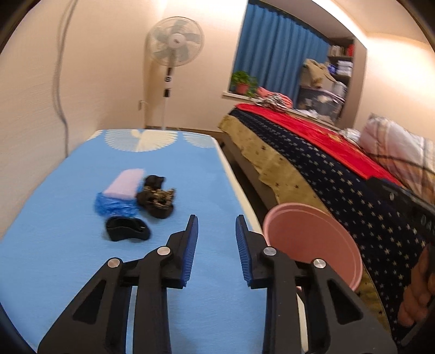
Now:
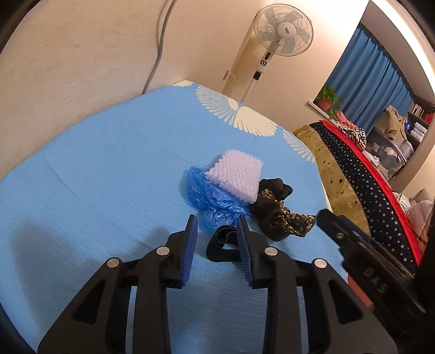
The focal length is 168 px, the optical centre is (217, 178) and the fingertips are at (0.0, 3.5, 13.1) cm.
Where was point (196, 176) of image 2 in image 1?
[98, 197]
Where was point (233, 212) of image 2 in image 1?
[121, 208]
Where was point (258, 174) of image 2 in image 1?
[140, 178]
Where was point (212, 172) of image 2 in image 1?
[107, 191]
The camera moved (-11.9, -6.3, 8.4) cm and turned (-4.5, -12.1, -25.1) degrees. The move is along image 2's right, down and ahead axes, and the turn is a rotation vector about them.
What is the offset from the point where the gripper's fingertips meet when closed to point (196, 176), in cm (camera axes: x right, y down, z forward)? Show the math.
Match in image 1: (98, 197)
Lens distortion: too large to triangulate
Estimated depth ≈ 18.4 cm
Right of the camera = (x - centre x) * depth / focal length = (196 - 217) * 18.4 / 168 = -2.3 cm
Down from the camera = (y - centre y) * depth / focal length = (176 - 178) * 18.4 / 168 = -0.2 cm
From the fingertips = (right, down, depth) - fingertips = (-2.3, -0.2, 18.4) - (0.0, 3.5, 13.1) = (-2.3, -3.7, 5.3) cm
If I closed now, would that point be between the fingertips? no
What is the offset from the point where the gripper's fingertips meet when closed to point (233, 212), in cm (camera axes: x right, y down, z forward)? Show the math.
Match in image 1: (121, 208)
Lens distortion: too large to triangulate
Estimated depth ≈ 17.0 cm
Right of the camera = (x - centre x) * depth / focal length = (233 - 217) * 17.0 / 168 = 1.6 cm
Down from the camera = (y - centre y) * depth / focal length = (212 - 178) * 17.0 / 168 = 3.4 cm
From the fingertips = (right, down, depth) - fingertips = (1.6, 3.4, 17.0) - (0.0, 3.5, 13.1) = (1.6, -0.1, 3.9) cm
If I closed now, would that point be between the fingertips? no
